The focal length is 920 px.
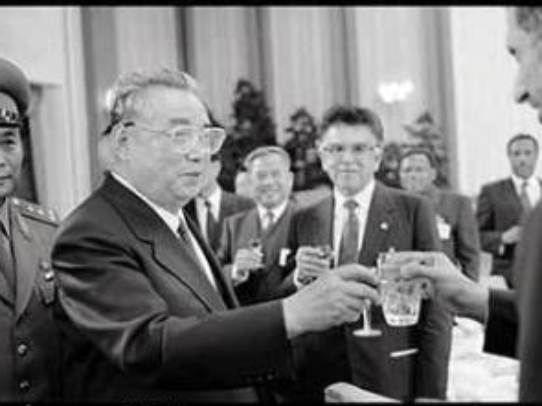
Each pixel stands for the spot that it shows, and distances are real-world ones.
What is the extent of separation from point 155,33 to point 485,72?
3834 mm

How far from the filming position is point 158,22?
370 inches

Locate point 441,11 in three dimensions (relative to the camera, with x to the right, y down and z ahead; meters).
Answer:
(1.89, -2.11, 10.05)

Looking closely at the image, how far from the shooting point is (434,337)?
9.98ft

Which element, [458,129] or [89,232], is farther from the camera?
[458,129]

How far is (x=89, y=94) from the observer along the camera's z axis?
7.65 metres

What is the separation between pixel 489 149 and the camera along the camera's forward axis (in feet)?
23.3

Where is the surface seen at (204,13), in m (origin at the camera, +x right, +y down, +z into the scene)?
(-0.73, -2.09, 10.19)

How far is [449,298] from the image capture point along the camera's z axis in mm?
1841

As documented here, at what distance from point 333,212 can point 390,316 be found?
1094mm

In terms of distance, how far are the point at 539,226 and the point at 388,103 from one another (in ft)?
29.6

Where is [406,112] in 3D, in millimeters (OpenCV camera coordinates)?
(1474, -975, 9882)

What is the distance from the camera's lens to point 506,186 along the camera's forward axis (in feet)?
17.5

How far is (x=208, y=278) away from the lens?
6.00ft

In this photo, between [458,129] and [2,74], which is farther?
[458,129]

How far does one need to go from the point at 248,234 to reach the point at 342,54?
20.5 feet

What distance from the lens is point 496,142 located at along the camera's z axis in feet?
22.6

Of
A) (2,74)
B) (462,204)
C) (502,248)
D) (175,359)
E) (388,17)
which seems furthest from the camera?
(388,17)

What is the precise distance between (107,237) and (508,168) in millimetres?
5586

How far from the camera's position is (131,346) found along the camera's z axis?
160cm

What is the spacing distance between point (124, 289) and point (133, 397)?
271 millimetres

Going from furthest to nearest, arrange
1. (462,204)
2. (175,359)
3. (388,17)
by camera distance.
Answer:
(388,17) > (462,204) > (175,359)
